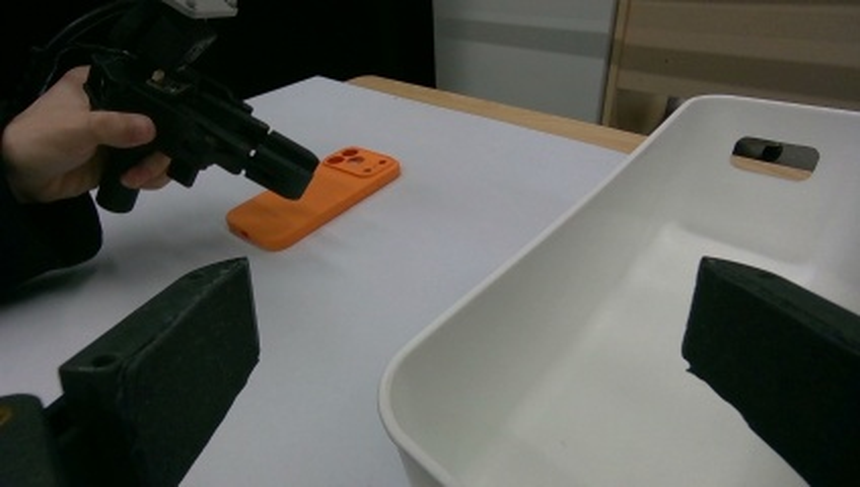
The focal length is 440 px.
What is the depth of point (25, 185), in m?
0.274
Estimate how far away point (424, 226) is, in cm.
34.2
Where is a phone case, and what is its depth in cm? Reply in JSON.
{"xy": [325, 191], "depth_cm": 37.7}
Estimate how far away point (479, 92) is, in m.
1.722
